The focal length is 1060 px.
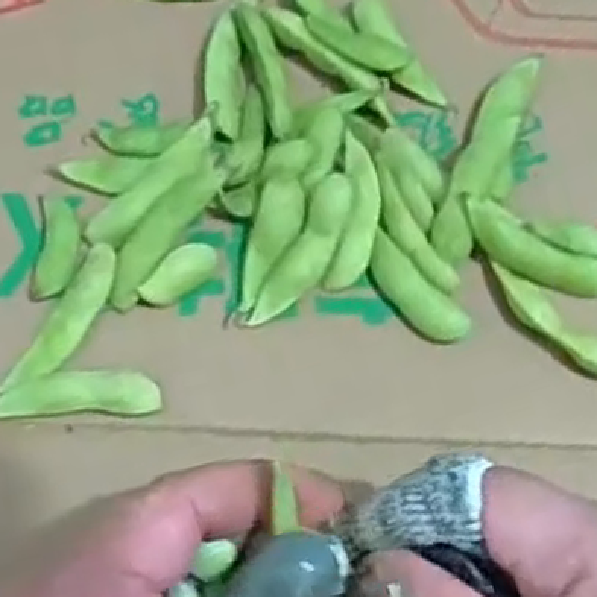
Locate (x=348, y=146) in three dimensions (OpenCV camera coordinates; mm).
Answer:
(15, -47, 331)

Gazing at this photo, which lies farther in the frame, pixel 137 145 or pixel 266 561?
pixel 137 145

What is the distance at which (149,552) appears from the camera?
0.222 m

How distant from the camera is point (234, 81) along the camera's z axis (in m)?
0.349

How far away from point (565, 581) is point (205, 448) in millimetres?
115

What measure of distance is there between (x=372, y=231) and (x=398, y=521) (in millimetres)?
109

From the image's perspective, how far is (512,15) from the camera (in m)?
0.379

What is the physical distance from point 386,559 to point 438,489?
0.064 feet

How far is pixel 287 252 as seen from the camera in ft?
1.047

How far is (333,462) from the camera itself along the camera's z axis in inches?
12.05

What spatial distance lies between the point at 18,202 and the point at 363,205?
0.351 feet

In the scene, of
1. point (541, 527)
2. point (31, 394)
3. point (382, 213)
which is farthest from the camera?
point (382, 213)

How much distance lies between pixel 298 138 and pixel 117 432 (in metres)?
0.106

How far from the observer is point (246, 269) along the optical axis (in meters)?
0.321

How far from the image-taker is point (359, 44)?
0.352 m

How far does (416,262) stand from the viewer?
322 mm

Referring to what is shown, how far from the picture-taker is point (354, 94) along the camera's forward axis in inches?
13.53

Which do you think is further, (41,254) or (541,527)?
(41,254)

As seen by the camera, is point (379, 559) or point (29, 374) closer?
point (379, 559)

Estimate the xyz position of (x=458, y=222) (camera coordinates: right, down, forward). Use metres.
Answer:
(0.048, -0.023, 0.327)

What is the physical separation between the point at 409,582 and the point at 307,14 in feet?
0.665

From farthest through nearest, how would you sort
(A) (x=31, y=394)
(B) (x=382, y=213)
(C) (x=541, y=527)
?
1. (B) (x=382, y=213)
2. (A) (x=31, y=394)
3. (C) (x=541, y=527)

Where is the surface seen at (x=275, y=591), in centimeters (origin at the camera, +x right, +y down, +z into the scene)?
(-0.5, 6.3, 22.9)
